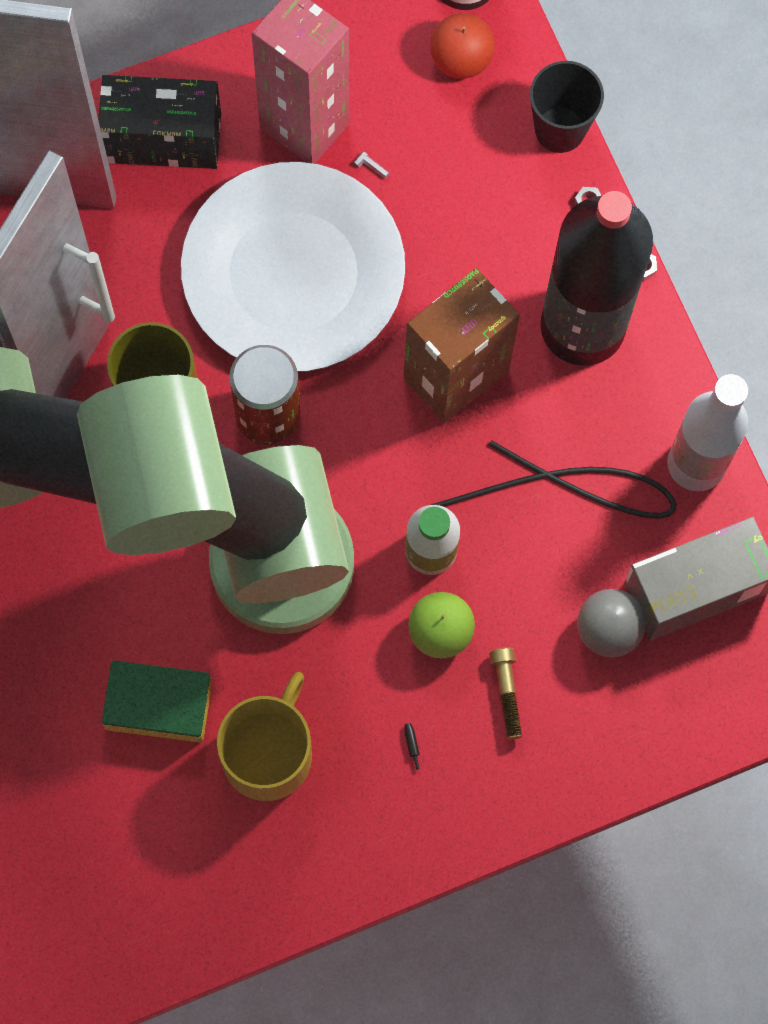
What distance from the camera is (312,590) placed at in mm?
2292

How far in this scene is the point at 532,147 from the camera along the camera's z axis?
8.315ft

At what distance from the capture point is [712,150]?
3232 millimetres

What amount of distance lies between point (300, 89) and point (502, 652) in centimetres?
58.3

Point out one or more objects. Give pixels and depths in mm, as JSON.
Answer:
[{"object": "box", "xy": [160, 121], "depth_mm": 2451}]

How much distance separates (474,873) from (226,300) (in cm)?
63.3

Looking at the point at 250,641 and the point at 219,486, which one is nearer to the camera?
the point at 219,486

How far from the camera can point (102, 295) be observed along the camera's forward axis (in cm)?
226.6

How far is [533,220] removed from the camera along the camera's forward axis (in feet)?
8.24

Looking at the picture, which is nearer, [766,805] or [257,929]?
[257,929]

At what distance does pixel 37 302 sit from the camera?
2.20 m

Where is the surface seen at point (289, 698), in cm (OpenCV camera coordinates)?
(-9.0, 17.7, 230.5)

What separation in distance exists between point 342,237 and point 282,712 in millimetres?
505

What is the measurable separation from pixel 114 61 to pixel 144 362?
709mm

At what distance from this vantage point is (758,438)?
10.251 ft

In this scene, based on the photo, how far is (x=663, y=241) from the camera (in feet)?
10.49

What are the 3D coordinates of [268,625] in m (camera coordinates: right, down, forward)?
(-0.112, 0.111, 2.360)

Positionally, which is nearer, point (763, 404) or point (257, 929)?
point (257, 929)
